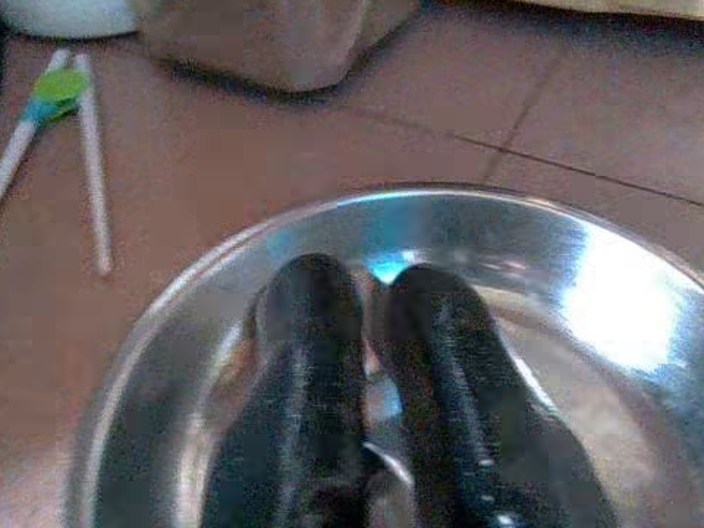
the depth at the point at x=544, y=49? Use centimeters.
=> 29.4
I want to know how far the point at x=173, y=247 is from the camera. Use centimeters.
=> 21.2
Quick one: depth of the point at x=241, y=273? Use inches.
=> 6.7
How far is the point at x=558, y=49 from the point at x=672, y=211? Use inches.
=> 4.6
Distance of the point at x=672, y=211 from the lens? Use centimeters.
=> 21.5
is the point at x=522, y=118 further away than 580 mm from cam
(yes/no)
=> No.
